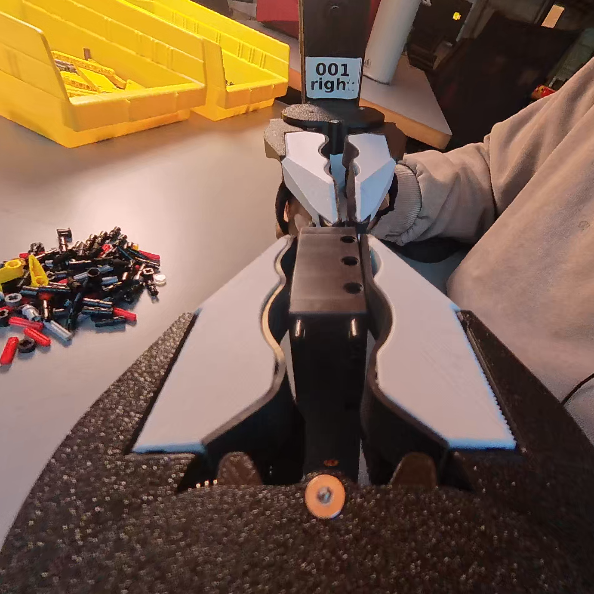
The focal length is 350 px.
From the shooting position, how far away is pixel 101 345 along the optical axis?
0.22 m

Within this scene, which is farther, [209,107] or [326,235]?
[209,107]

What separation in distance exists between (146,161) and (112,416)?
37.8 centimetres

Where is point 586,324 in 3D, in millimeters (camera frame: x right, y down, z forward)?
(178, 17, 194)

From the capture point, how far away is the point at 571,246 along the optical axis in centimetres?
21.9

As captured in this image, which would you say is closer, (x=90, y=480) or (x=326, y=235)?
(x=90, y=480)

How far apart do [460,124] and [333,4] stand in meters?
1.09

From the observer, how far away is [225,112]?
52.4cm

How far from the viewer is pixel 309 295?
0.11m

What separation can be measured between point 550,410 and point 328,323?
0.06 meters

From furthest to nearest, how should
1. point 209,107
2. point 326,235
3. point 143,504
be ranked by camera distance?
point 209,107
point 326,235
point 143,504

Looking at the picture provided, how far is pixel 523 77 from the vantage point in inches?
36.62

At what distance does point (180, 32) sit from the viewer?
0.44 m

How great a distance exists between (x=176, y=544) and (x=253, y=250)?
28.8 cm

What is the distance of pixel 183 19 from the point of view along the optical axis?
628mm

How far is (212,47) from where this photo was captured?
1.440 ft

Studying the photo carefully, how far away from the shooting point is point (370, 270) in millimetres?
113

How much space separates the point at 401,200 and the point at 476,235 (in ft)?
0.42

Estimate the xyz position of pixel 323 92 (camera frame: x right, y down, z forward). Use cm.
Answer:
(2.1, -15.4, 25.0)

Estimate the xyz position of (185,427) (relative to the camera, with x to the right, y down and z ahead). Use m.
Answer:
(-0.020, 0.024, 0.070)

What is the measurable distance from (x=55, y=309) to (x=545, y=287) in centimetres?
32.3

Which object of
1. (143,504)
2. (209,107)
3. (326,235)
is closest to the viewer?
(143,504)
